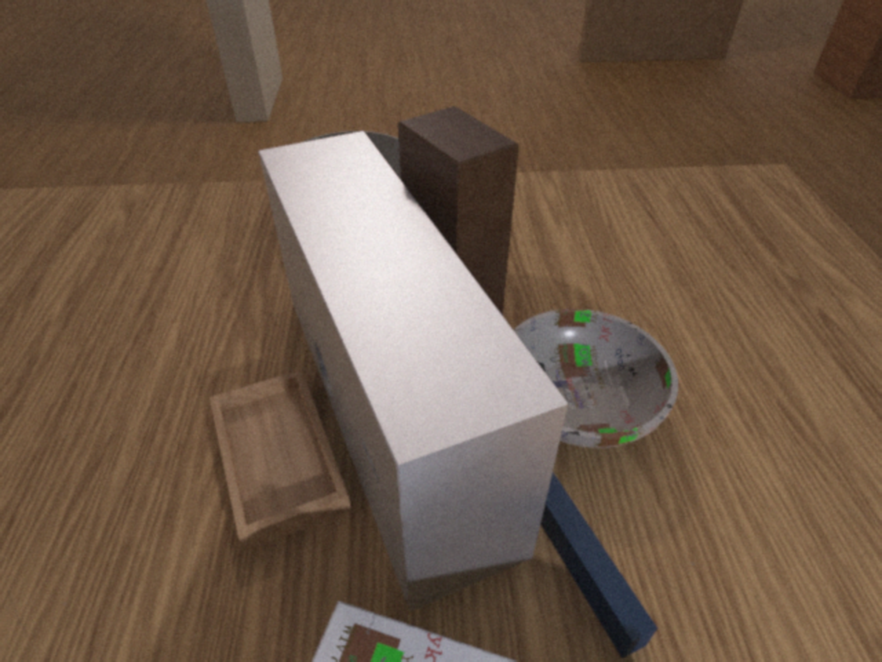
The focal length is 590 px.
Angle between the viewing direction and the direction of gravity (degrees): 46 degrees
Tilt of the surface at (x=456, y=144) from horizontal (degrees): 0 degrees
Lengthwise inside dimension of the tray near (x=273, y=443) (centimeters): 7.3 cm
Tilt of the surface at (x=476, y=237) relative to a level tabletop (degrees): 90 degrees
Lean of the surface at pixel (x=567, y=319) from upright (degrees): 14 degrees
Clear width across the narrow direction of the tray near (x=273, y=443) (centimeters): 3.9 cm
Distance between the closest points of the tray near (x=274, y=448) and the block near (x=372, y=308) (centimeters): 0.8 cm
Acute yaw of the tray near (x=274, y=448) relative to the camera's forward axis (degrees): 24 degrees
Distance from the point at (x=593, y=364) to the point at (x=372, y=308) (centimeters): 15.8 cm
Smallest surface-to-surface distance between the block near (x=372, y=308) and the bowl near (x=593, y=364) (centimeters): 2.2 cm
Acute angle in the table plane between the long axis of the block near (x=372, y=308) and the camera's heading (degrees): 23 degrees
